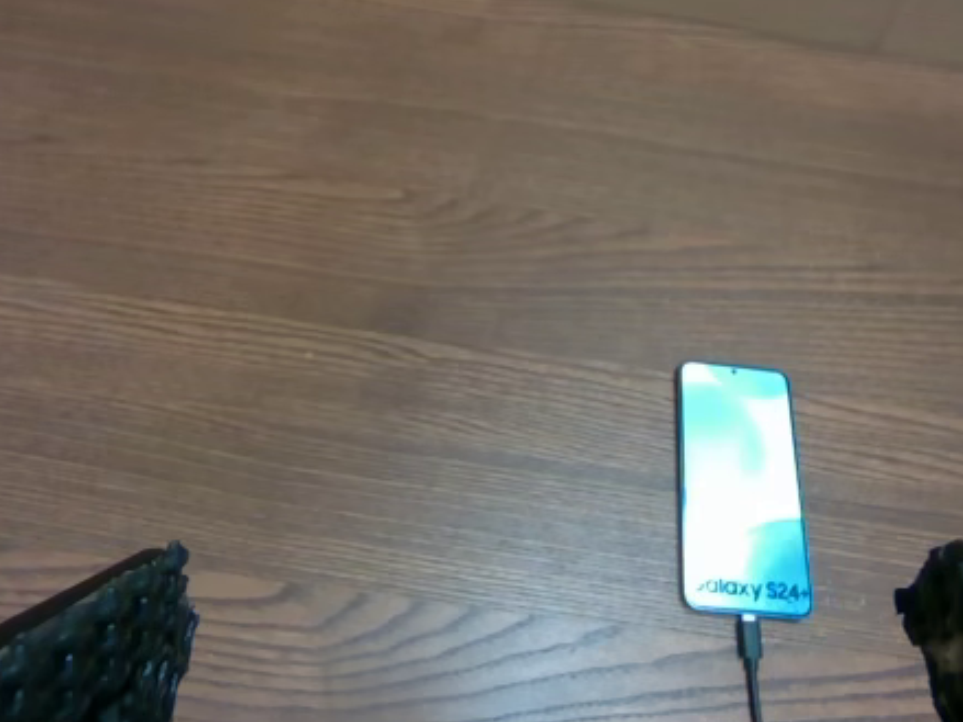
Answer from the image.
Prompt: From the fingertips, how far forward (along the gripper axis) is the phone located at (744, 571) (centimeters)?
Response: 24.1 centimeters.

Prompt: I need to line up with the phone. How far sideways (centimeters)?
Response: Right 12.4 centimeters.

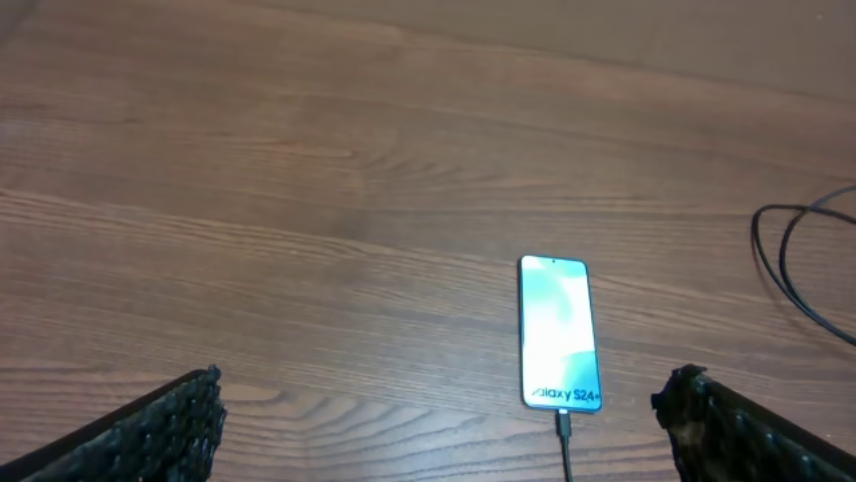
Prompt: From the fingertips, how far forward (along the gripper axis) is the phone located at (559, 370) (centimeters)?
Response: 25.1 centimeters.

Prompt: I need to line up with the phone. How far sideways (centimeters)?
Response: Right 12.6 centimeters.

